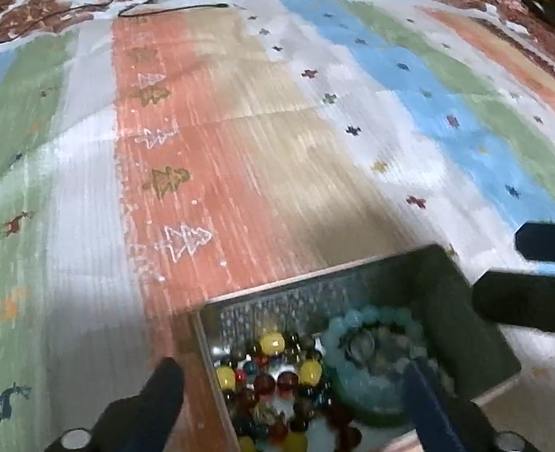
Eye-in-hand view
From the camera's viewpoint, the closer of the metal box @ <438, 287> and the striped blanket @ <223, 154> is the metal box.
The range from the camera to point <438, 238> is 29.4 cm.
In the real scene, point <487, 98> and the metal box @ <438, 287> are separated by 40.9 cm, point to point.
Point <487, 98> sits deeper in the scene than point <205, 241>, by 20.1 cm.
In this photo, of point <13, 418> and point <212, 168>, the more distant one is point <212, 168>.
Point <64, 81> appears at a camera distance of 43.7 cm.
